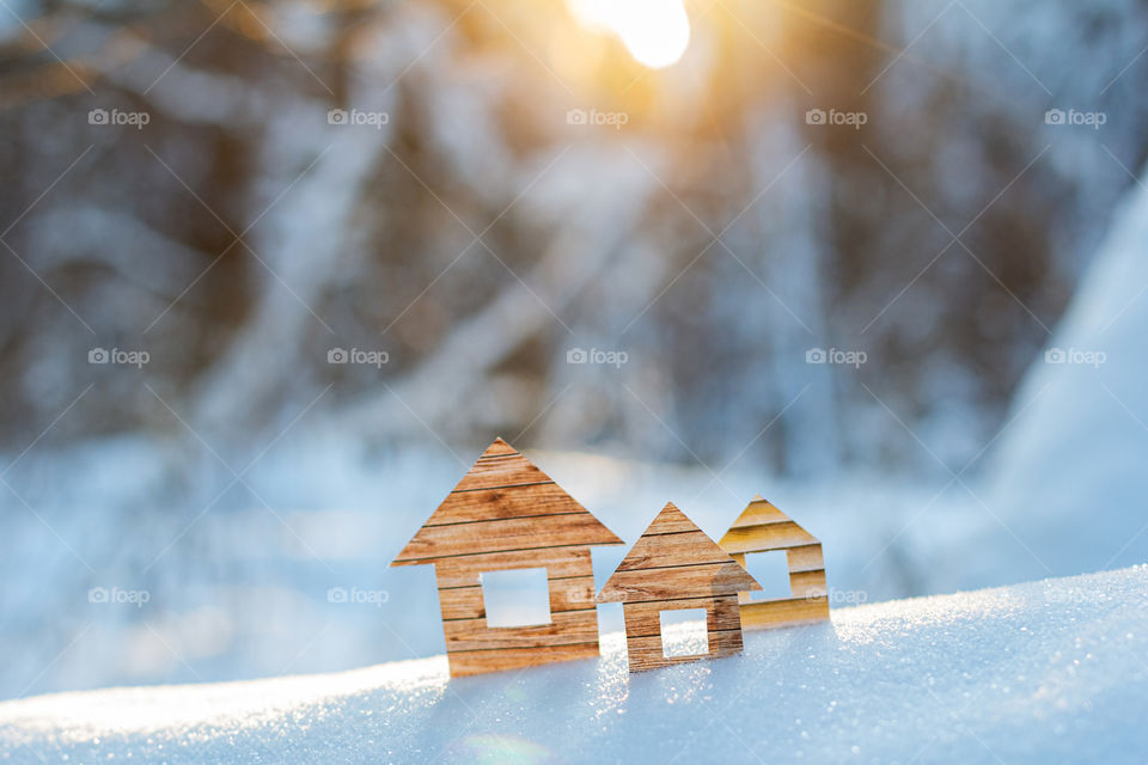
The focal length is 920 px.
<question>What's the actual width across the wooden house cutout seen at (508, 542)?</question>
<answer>approx. 0.088 meters</answer>
